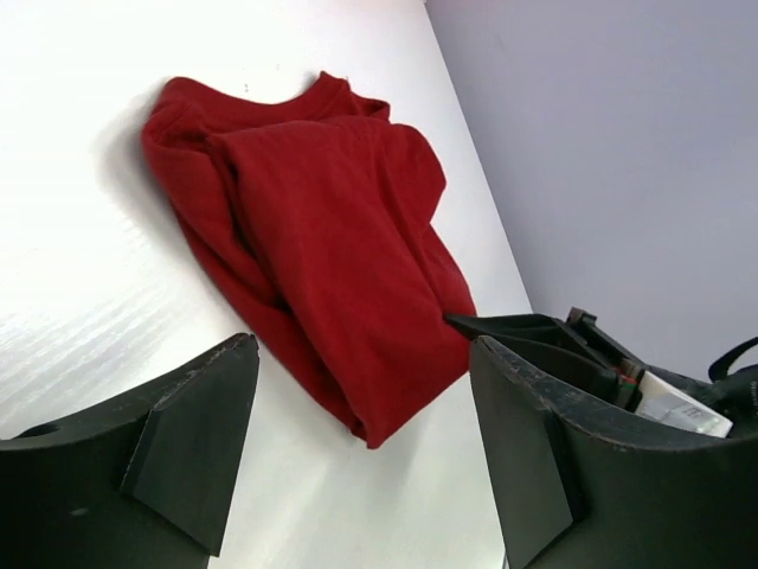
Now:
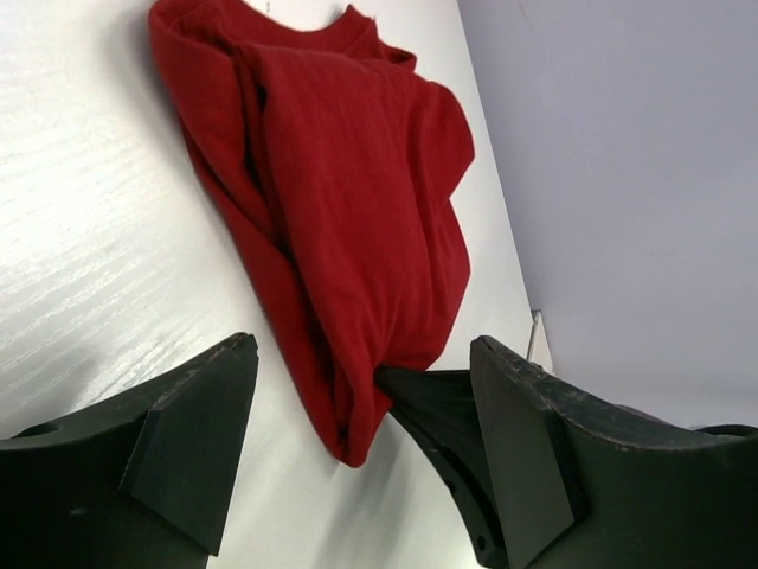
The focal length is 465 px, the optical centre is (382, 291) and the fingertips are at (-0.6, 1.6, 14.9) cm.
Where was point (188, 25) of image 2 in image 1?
[174, 133]
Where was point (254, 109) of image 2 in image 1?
[232, 188]
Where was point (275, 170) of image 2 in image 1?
[256, 231]
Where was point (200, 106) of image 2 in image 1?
[192, 198]
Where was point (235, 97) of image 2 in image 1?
[216, 183]
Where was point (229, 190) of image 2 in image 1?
[225, 260]
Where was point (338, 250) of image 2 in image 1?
[324, 286]
